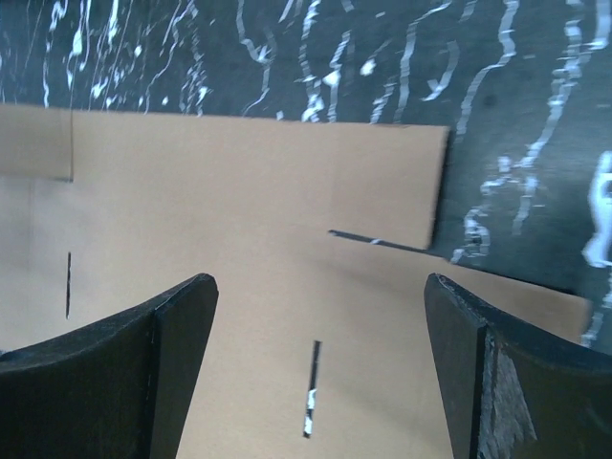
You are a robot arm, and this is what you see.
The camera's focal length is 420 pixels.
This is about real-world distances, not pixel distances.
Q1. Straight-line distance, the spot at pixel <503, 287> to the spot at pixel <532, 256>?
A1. 1.8 cm

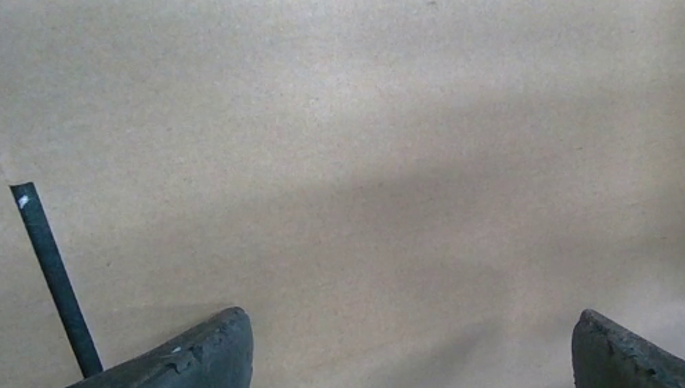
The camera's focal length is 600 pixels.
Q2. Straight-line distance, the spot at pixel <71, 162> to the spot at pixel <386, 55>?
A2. 7.4 cm

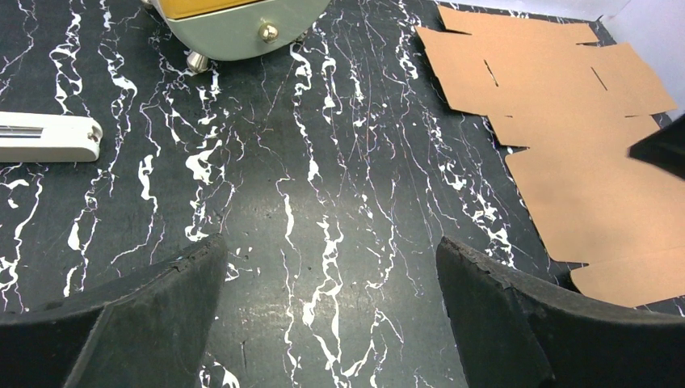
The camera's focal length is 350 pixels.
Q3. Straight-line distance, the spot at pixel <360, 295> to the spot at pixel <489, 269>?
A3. 26.8 cm

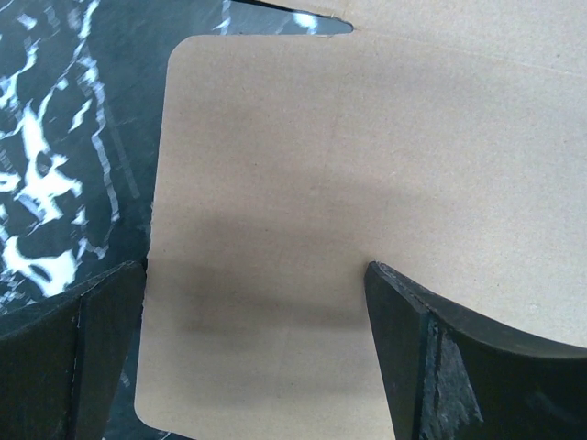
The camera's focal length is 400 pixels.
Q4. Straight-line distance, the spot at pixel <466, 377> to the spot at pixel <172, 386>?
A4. 12.9 cm

